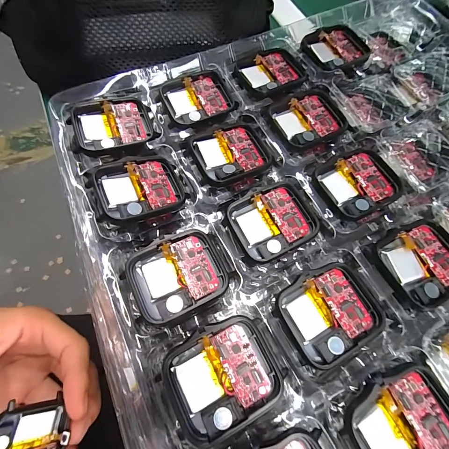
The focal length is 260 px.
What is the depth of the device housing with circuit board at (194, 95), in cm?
17.2
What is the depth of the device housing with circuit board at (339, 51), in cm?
19.3
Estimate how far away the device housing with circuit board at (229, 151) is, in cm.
15.7
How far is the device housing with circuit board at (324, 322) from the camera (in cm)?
12.3
